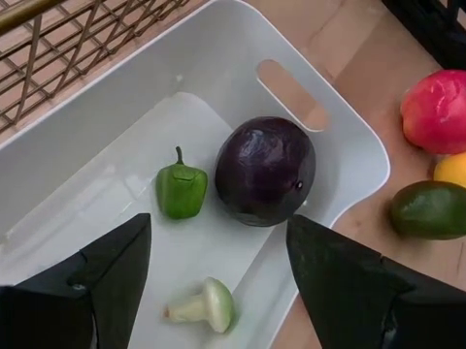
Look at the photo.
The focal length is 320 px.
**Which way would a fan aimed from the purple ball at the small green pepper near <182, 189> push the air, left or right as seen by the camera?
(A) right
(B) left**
B

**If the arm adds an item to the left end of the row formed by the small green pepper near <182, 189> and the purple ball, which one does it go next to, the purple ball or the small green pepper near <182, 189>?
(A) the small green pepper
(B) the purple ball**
A

